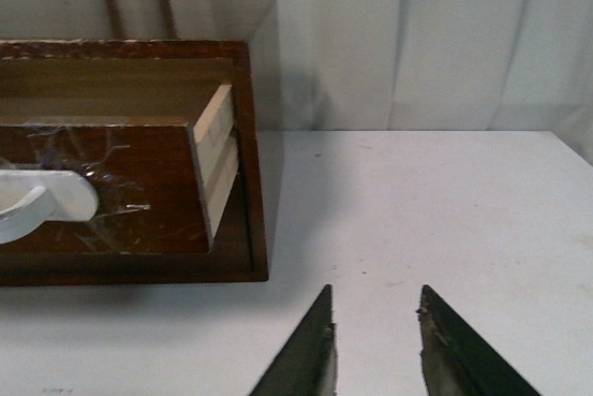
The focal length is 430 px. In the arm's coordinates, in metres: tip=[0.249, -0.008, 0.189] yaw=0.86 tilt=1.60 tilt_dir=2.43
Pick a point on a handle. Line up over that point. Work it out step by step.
Handle: at (41, 206)
Going straight down, the gripper lands: below the picture
Offset right in the picture ≈ -0.151 m
Offset up in the picture ≈ 0.101 m
Picture right, in the arm's axes = (cos(yaw), sin(yaw)) = (cos(0.86), sin(0.86)) = (0.652, 0.758)
Picture up, in the arm's axes = (-sin(yaw), cos(yaw)) = (-0.758, 0.652)
Move = offset right × picture right + offset up × picture up = -0.151 × (0.652, 0.758) + 0.101 × (-0.758, 0.652) = (-0.175, -0.049) m
Target = tip + move = (0.249, -0.008) + (-0.175, -0.049) = (0.074, -0.057) m
Length of the move = √((-0.175)² + (-0.049)²) = 0.182 m
Already lined up (within 0.02 m)? 0.182 ≥ 0.02, so no
